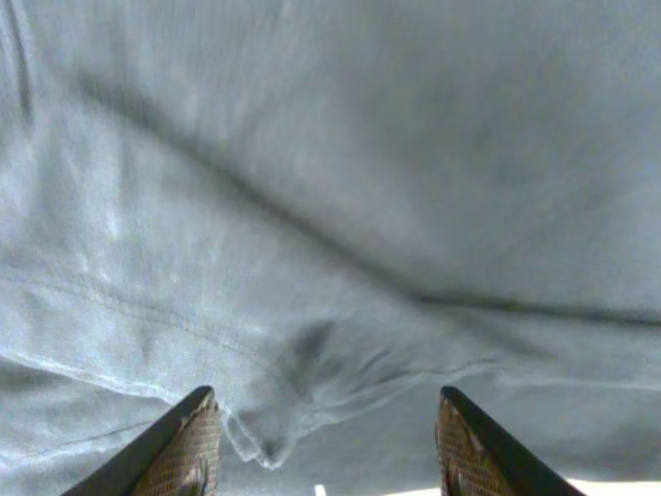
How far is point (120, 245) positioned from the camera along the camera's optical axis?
0.437ft

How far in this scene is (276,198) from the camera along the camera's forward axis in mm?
138

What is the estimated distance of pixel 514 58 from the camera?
138 millimetres

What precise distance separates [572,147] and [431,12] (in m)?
0.067

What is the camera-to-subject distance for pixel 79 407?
0.491 ft

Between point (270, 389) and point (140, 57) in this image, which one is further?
point (270, 389)

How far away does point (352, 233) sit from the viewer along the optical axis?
14.7 centimetres

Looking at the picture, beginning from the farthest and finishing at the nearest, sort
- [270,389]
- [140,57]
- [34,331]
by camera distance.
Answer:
1. [270,389]
2. [34,331]
3. [140,57]

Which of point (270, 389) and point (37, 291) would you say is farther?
point (270, 389)

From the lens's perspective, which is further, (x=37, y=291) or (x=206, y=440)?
(x=37, y=291)

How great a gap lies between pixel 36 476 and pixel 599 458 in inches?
9.45

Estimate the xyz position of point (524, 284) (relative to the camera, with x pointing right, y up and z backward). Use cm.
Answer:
(7.2, -1.4, -17.0)

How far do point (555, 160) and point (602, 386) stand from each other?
0.111 m

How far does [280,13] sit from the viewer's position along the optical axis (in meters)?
0.120

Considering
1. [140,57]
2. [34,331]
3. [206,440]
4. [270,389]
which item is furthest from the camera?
[270,389]

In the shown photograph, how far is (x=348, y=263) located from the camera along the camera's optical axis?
15.1 cm

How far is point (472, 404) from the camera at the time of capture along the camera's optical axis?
0.272 ft

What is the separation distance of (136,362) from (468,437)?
0.372ft

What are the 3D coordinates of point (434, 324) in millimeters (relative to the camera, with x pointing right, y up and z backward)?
(38, -28, -167)

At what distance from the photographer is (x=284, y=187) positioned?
0.451 ft

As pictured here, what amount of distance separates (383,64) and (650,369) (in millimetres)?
182

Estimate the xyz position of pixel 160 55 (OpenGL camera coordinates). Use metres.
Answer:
(-0.044, 0.050, -0.118)

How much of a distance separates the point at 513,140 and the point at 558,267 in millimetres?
55
